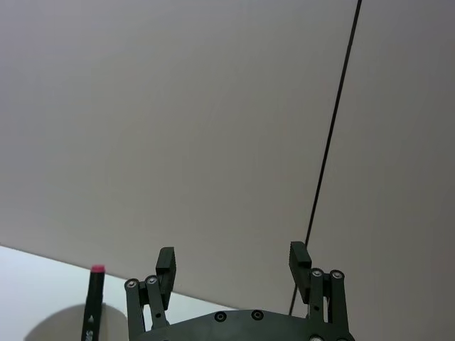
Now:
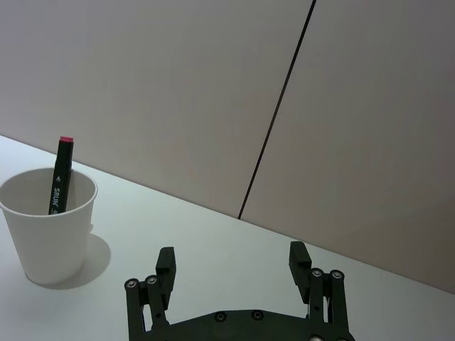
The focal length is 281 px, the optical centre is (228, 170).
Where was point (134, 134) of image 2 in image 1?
[162, 239]
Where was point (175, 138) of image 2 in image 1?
[206, 240]
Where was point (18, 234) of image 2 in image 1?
out of view
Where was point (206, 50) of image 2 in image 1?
[232, 149]
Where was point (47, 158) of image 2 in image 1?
[71, 273]
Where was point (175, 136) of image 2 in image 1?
[205, 237]
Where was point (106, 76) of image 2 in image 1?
[132, 183]
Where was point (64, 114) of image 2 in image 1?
[89, 224]
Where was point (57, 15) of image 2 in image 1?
[85, 132]
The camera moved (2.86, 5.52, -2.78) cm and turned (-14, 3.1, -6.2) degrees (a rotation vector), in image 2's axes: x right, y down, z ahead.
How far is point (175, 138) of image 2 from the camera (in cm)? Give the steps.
In image 1: (206, 240)
Lens distortion: small
Corrected for the turn = (206, 240) rotated by (14, -3.1, 6.2) degrees = (188, 167)
Disparity in y = 167 - 138 = 29 px
Pixels from centre = 167 - 170 = -3 px
Depth = (focal length * move down - pixels from centre * move ahead) / disparity = (281 * 5.52 - (-3) * (-2.78)) / 29 = (1551.12 - 8.34) / 29 = 1542.78 / 29 = 53.2 cm
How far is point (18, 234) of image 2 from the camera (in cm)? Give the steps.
In image 1: out of view, so can't triangulate
Depth ~ 29.7 cm
